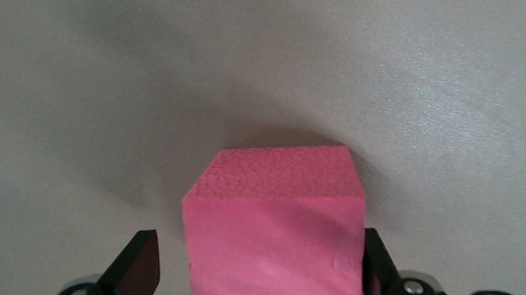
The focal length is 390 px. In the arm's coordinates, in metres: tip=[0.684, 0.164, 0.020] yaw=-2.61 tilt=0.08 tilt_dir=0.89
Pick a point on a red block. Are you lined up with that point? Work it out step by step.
Red block: at (276, 243)
Where the gripper would land: (257, 240)
Error right in the image ≈ 0.011 m
Error up in the image ≈ 0.021 m
Image right, in the arm's axes = (cos(yaw), sin(yaw)) = (cos(-2.61), sin(-2.61)) = (-0.862, -0.507)
Image up, in the arm's axes = (-sin(yaw), cos(yaw)) = (0.507, -0.862)
Move = error right * image right + error up * image up = 0.011 * (-0.862, -0.507) + 0.021 * (0.507, -0.862) = (0.001, -0.024) m
Target = tip + move = (0.684, 0.164) + (0.001, -0.024) = (0.685, 0.140) m
Distance to move = sqrt(0.001^2 + (-0.024)^2) = 0.024 m
Lined up (within 0.02 m)? 0.024 >= 0.02, so no
